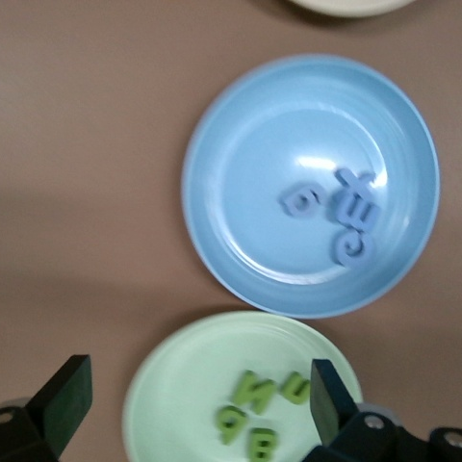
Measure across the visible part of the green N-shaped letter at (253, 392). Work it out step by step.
Real size ≈ 3.0 cm
Edge pixels: (238, 386), (270, 400)
Size in pixels = sqrt((270 - 238)^2 + (400 - 386)^2) = 35 px
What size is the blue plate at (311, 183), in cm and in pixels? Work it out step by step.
Real size ≈ 19.9 cm
Edge pixels: (310, 56), (310, 317)
Size in pixels = 317 - 56 = 261 px
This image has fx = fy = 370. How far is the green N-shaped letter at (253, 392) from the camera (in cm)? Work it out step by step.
Distance = focal length * real size / size in pixels = 370 * 3.0 / 35 = 31.7 cm
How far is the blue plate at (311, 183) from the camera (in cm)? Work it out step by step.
Distance = focal length * real size / size in pixels = 370 * 19.9 / 261 = 28.2 cm
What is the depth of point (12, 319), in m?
0.310
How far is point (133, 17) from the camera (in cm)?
28.1
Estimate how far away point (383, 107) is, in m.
0.290
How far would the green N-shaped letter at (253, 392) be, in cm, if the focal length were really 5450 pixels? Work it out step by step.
Distance = focal length * real size / size in pixels = 5450 * 3.0 / 35 = 467.1 cm
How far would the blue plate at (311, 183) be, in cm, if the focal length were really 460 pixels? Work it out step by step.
Distance = focal length * real size / size in pixels = 460 * 19.9 / 261 = 35.1 cm
